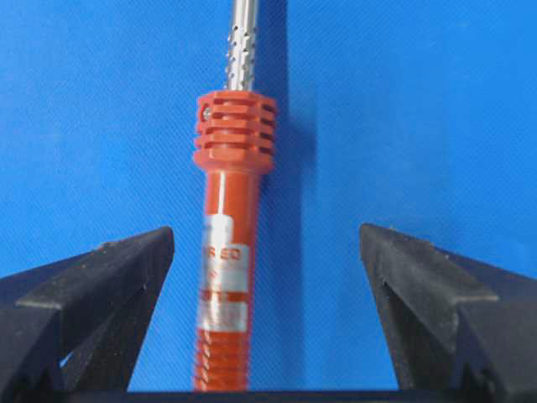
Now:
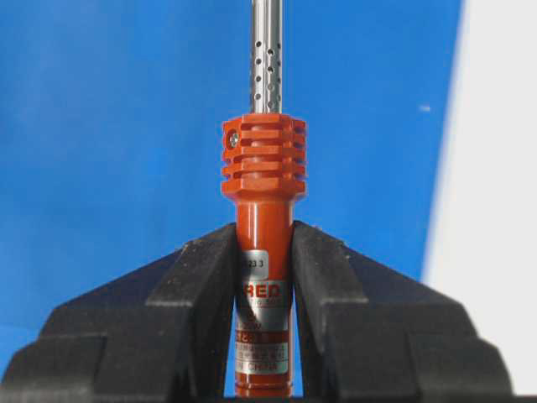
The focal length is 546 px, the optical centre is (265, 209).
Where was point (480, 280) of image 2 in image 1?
out of view
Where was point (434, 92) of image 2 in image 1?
out of view
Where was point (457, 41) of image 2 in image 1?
out of view
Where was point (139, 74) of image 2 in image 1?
[102, 77]
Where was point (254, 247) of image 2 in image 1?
moved
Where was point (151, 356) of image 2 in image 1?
on the gripper
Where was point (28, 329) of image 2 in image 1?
out of view
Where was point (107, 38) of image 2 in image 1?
[56, 29]
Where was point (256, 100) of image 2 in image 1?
moved
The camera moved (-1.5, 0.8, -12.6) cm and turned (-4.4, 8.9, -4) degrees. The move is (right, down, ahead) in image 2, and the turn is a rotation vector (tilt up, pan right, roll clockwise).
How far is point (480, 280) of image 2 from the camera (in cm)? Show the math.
Match in image 1: out of view, so can't triangulate
Depth by eye ≈ 30.5 cm
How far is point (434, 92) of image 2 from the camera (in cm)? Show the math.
Match in image 1: out of view, so can't triangulate
Depth by eye ≈ 30.6 cm
